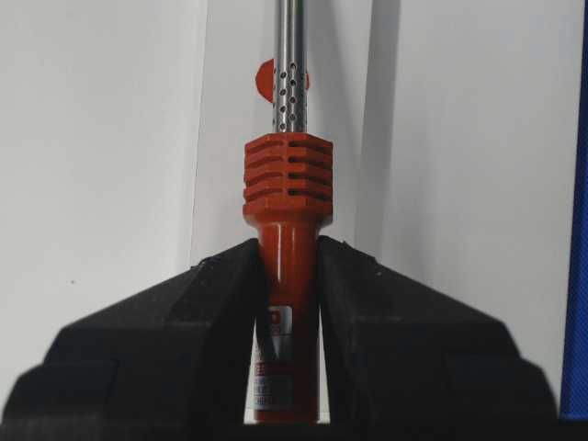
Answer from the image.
Find the depth of the spot at (214, 88). Measure in centimetres. Roughly is fine. about 20 centimetres
From where this photo was taken, how far away is the spot at (72, 163)? Measure in centimetres. Roughly is fine. about 23 centimetres
need distance the spot at (102, 169) to the spot at (388, 412)
Measure in centimetres. Roughly is fine. about 18 centimetres
In this picture, how far from the camera is the spot at (176, 374)? Measure in centimetres. Roughly is fine. about 7 centimetres
How far away does the spot at (102, 169) sit from the point where this was shot? Measure in centimetres. Roughly is fine. about 23 centimetres
